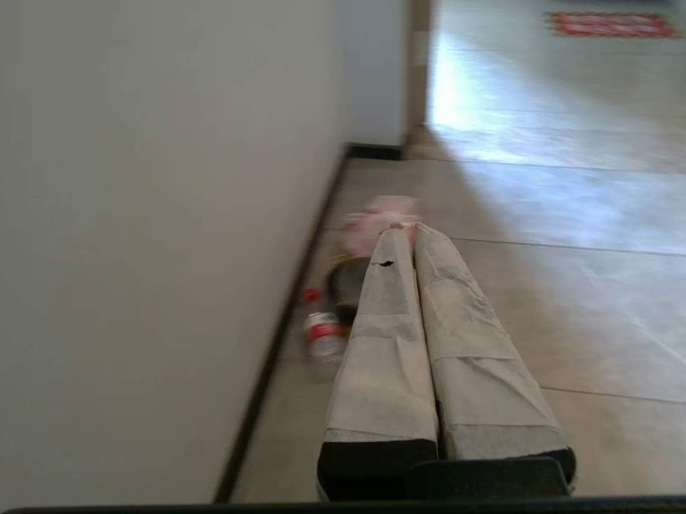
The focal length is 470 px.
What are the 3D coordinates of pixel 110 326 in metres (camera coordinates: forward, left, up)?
(0.461, 0.223, -0.067)

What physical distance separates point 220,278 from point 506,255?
0.71 metres

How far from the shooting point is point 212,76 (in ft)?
2.02

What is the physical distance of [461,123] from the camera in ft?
5.26

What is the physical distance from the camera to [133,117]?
0.47 m

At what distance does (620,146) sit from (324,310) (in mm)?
1127

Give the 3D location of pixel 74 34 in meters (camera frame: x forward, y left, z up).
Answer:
(0.391, 0.216, 0.180)

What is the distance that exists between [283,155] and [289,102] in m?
0.10

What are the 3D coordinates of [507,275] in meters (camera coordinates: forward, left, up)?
(1.056, -0.381, -0.044)

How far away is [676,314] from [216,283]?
92.2 centimetres

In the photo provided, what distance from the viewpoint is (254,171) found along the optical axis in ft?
2.56

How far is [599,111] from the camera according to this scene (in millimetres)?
1614

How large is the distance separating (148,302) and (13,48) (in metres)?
0.26

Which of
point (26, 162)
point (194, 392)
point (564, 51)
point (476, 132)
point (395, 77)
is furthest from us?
point (564, 51)

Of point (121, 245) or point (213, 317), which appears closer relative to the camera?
point (121, 245)

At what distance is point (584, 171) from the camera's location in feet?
4.40

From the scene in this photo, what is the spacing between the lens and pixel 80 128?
40.4 cm

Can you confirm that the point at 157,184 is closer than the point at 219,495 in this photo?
Yes

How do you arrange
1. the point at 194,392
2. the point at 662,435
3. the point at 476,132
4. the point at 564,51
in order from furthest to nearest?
the point at 564,51 > the point at 476,132 > the point at 662,435 > the point at 194,392

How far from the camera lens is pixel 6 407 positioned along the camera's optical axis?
0.35 metres

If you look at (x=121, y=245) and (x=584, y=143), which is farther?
(x=584, y=143)

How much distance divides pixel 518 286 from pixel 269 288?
551mm

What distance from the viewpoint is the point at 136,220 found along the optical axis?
1.599ft
